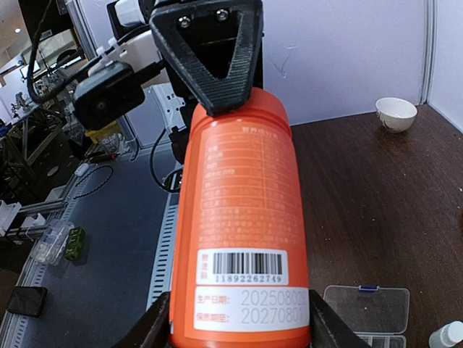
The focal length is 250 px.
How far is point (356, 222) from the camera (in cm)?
40.2
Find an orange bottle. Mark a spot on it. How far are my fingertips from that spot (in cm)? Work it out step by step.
Where the fingertips would meet: pixel (239, 304), depth ≈ 9.2 cm
Orange bottle: pixel (240, 286), depth ≈ 6.3 cm
Ahead = object depth − fingertip depth = 6.3 − 9.2 = -2.9 cm
Right of the fingertips ≈ 0.0 cm
Down from the fingertips ≈ -2.3 cm
Distance = √(ahead² + right² + down²) = √((-2.9)² + 0.0² + (-2.3)²) = 3.7 cm
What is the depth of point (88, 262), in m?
0.462
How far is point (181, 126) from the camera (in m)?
0.473
